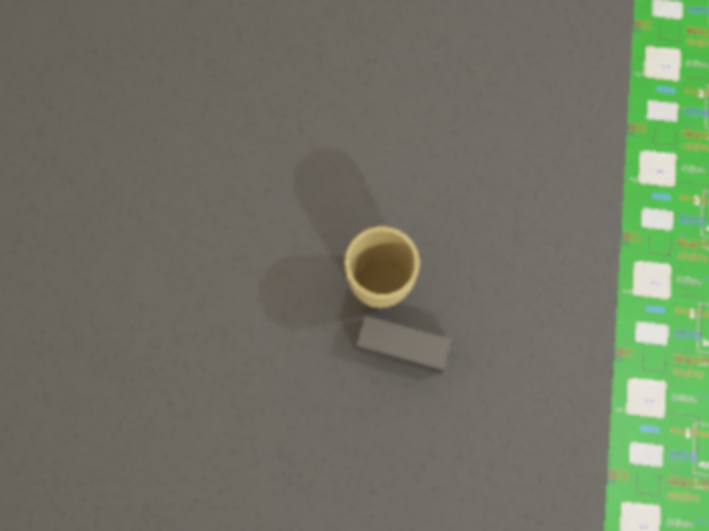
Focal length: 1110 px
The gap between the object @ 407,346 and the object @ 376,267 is 0.4 inches.
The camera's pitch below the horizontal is 76 degrees.
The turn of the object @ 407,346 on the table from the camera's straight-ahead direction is 75 degrees.
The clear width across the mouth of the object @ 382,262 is 2.1 inches.
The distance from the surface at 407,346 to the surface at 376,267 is 3.2 inches.
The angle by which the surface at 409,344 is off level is 0 degrees.
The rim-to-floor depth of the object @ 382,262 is 2.9 inches.
